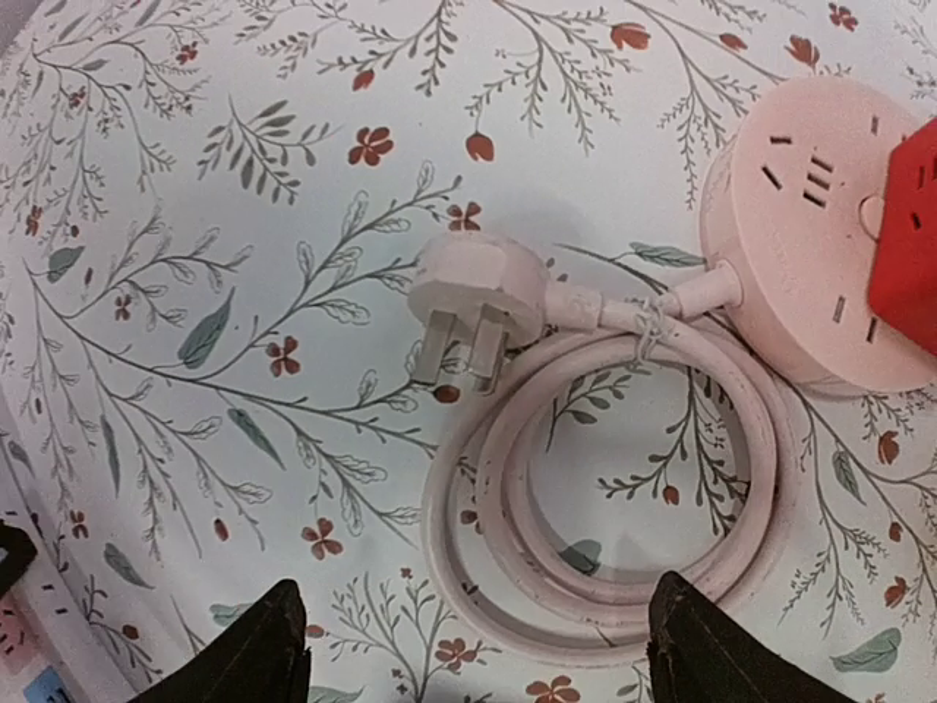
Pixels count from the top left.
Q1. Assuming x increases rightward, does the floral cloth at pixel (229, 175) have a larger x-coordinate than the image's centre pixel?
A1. No

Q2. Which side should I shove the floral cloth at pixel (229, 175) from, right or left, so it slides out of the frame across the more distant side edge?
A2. Left

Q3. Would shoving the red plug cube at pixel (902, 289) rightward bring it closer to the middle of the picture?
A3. No

